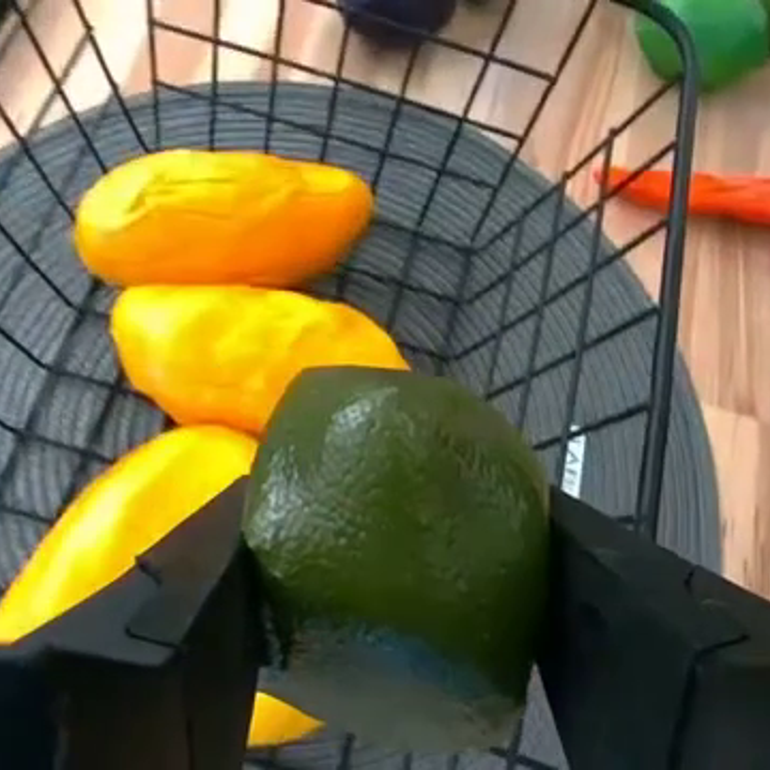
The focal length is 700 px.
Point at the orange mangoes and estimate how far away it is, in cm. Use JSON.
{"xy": [223, 214], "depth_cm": 25.4}
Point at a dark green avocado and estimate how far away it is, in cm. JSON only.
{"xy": [396, 544], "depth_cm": 8.0}
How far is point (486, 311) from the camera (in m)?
0.311
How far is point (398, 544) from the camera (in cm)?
8.0
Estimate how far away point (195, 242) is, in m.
0.254
